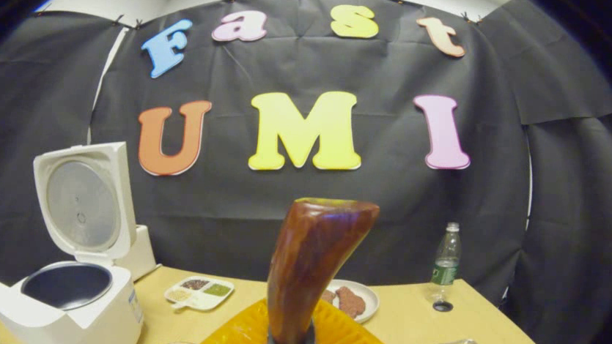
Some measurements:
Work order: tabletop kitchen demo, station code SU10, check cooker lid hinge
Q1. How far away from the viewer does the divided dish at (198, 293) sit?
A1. The camera is 46.8 cm from the divided dish at (198, 293).

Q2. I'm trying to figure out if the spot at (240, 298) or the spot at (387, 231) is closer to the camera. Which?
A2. The spot at (240, 298) is in front.

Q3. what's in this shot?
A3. A table with an open white cooker, a divided dish, a plate of food and a bottle in front of a black backdrop with colourful letters, with a glossy brown object up close in the middle.

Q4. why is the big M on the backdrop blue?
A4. It isn't blue, the big M is yellow.

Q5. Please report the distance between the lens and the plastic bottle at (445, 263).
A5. It's 44.9 cm away.

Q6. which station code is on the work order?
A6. The station code is SU10.

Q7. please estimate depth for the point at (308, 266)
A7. 7.2 cm or so.

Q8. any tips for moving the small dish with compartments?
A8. Keep it level and move it slowly so the contents don't spill or mix.

